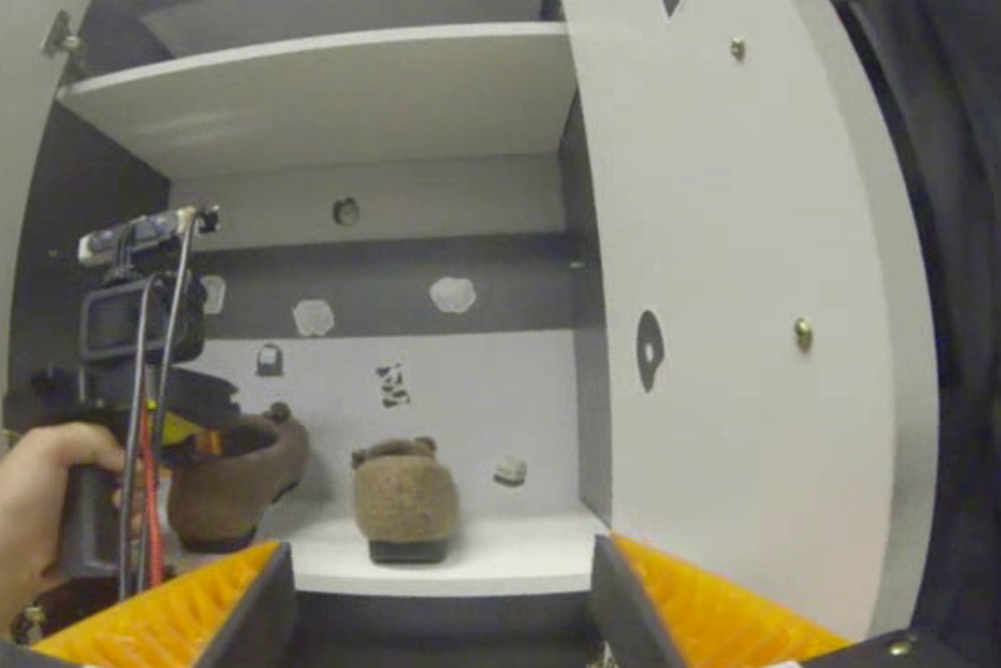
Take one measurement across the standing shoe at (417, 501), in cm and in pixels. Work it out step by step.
Real size ≈ 7.7 cm
Edge pixels: (352, 501), (460, 501)
Size in the image = 460 - 352 = 108 px
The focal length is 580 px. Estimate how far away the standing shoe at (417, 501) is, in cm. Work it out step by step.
Depth = focal length × real size / size in the image = 580 × 7.7 / 108 = 41.4 cm
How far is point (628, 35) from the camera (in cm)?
25.8
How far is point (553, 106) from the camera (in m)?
0.541
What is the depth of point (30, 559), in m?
0.203
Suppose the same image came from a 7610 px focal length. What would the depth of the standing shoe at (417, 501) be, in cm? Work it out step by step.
Depth = focal length × real size / size in the image = 7610 × 7.7 / 108 = 542.6 cm
